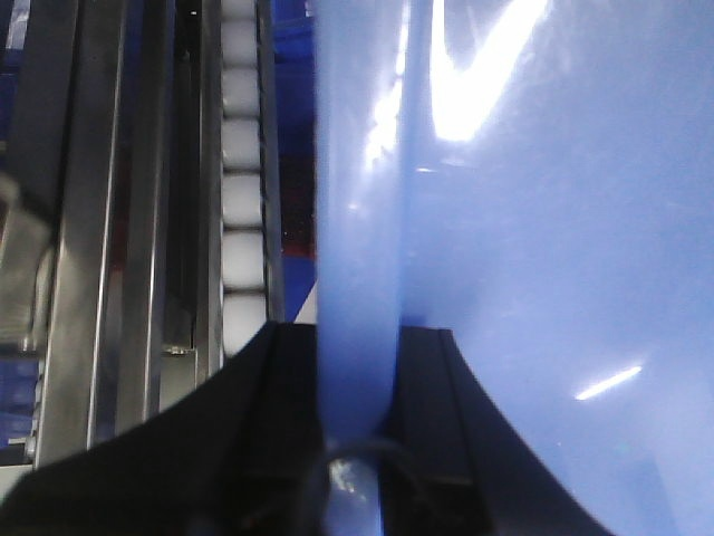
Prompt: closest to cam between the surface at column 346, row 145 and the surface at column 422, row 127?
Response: surface at column 346, row 145

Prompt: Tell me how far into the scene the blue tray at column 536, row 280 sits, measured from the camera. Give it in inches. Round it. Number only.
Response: 7

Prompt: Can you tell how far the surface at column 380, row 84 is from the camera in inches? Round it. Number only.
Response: 3

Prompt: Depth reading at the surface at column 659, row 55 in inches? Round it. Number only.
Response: 6

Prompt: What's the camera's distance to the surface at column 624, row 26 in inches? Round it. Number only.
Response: 6

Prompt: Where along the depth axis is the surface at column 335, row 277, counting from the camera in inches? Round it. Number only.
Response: 3

